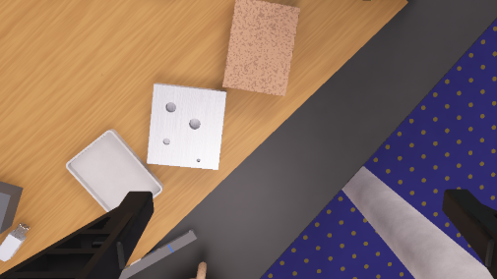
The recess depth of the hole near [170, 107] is 1.1 cm.
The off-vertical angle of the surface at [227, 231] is 90°.
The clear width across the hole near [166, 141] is 0.8 cm.
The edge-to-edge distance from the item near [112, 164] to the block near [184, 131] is 0.8 cm.
